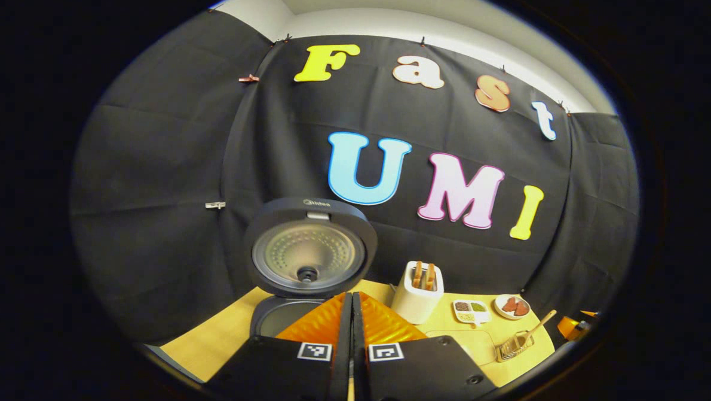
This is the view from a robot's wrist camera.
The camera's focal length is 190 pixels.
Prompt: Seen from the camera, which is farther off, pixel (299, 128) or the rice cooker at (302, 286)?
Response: pixel (299, 128)

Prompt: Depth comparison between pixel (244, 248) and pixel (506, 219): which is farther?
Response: pixel (506, 219)

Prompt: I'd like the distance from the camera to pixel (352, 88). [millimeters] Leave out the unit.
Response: 702

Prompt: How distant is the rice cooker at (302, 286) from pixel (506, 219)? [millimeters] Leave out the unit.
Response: 850

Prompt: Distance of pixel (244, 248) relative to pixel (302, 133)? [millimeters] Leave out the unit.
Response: 647

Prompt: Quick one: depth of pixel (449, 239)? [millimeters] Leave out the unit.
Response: 699

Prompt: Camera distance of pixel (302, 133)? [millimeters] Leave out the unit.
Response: 758

